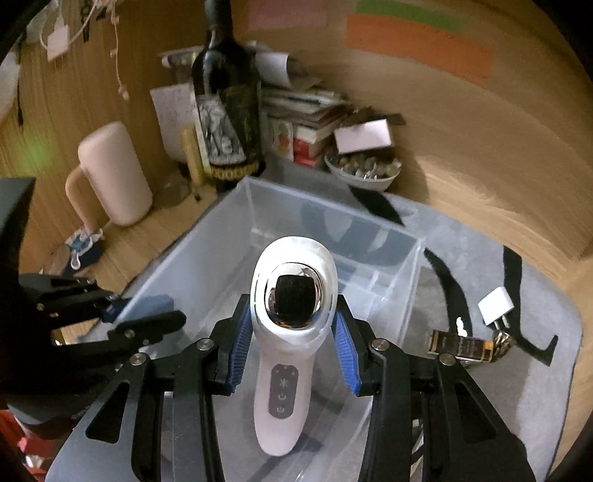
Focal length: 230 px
> What distance is point x=157, y=278 from the camera at? Roughly is fine.
approx. 14 centimeters
> Which would the camera see as farther away: point x=185, y=61 or point x=473, y=206?
point x=473, y=206
> what is distance between point x=315, y=171 and point x=185, y=61
Roughly is fine.
approx. 26 centimeters
> Please tell me the depth of point x=440, y=88 as seen from the camera. Roughly is fine.
approx. 20 centimeters
> Please compare point x=275, y=257 and point x=369, y=124 and say which is nearer to the camera.
point x=275, y=257
